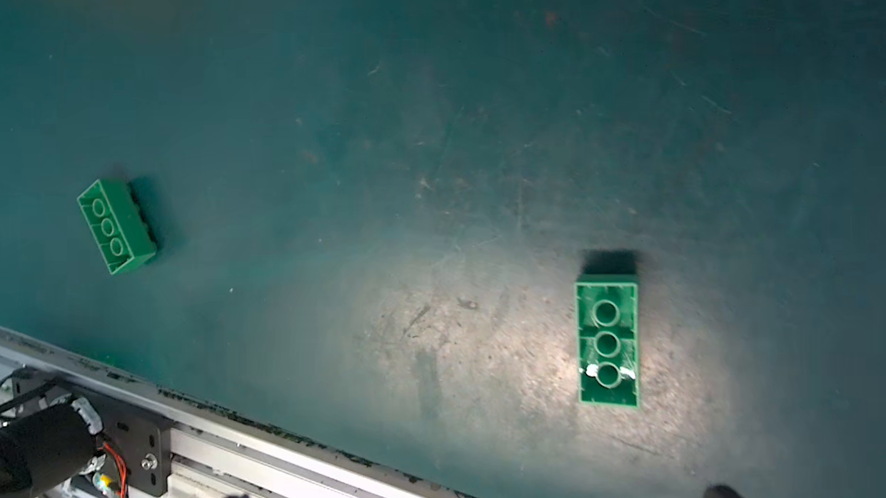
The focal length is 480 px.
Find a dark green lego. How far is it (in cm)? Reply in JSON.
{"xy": [605, 294], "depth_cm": 25.7}
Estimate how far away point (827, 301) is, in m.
0.237
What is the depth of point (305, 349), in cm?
35.2
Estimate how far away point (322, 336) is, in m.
0.345
